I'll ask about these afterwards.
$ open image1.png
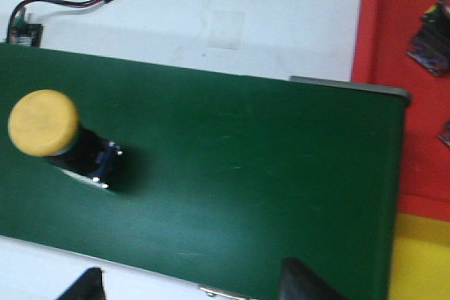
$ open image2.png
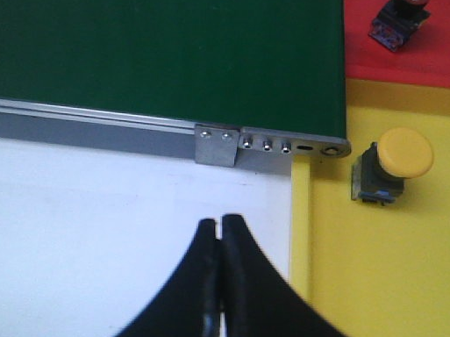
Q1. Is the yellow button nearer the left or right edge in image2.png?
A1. right

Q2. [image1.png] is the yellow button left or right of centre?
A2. left

